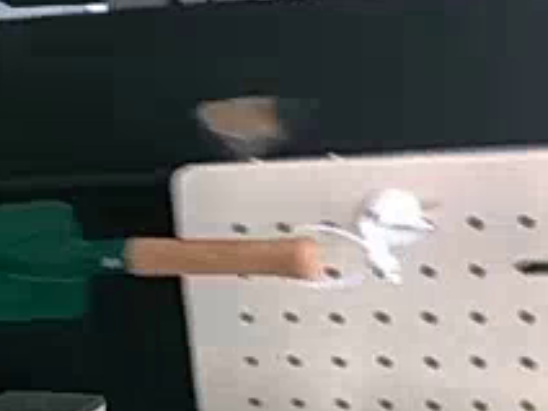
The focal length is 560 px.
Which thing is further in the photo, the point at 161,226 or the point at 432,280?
the point at 161,226

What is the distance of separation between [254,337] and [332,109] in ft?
0.51

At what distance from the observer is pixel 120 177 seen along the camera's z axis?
1.318ft

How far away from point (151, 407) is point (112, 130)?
199 mm

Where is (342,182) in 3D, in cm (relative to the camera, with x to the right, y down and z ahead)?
(4.2, -1.4, 33.6)

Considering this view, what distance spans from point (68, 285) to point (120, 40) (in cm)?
17.8

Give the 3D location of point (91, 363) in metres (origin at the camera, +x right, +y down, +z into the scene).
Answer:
(-0.128, 0.114, 0.433)

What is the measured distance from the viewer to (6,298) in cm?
31.0

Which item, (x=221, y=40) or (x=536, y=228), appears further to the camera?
(x=221, y=40)

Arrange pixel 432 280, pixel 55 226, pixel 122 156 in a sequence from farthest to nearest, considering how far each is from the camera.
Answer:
pixel 122 156 > pixel 432 280 > pixel 55 226

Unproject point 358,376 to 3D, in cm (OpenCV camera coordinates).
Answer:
(5.4, 10.9, 35.4)

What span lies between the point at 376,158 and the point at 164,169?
0.486ft

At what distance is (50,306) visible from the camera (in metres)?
0.30

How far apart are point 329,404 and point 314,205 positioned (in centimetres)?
13.2

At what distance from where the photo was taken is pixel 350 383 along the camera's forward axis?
35.6 centimetres

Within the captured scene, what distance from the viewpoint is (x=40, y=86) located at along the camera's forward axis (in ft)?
1.37

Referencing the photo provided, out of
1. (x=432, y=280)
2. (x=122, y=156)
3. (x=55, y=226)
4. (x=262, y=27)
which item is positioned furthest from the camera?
(x=122, y=156)

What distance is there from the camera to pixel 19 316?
1.017 feet

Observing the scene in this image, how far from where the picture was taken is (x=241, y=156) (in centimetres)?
37.8

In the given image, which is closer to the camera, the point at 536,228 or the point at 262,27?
the point at 536,228

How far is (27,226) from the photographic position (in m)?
0.30

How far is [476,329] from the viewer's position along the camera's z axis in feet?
1.07

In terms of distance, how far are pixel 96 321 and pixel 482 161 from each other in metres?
0.29
